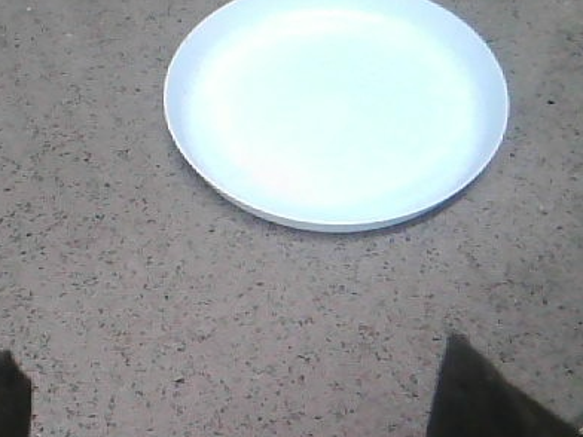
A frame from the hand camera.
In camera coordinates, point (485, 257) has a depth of 357 millimetres.
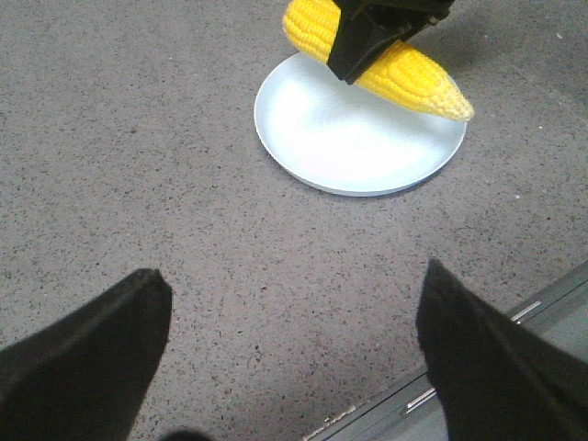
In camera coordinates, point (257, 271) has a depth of 329 millimetres.
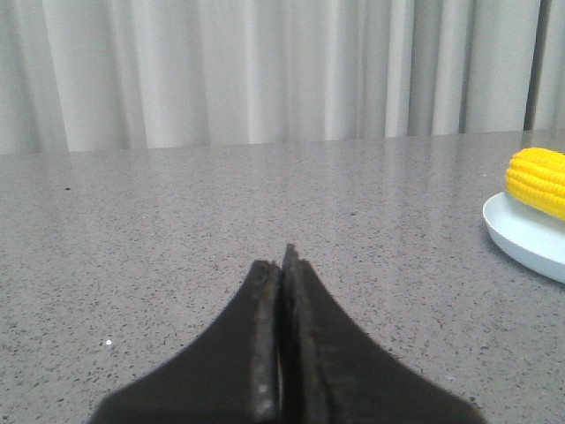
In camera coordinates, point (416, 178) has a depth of 527 millimetres.
